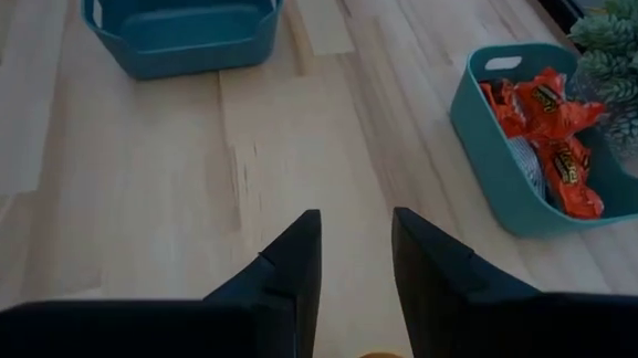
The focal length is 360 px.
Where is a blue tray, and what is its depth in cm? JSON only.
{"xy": [181, 16], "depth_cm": 35.9}
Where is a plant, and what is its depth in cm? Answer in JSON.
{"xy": [618, 33], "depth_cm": 24.9}
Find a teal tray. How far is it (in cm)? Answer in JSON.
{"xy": [631, 193], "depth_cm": 25.7}
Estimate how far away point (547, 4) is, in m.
0.421
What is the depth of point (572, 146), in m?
0.264
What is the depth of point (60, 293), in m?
0.224
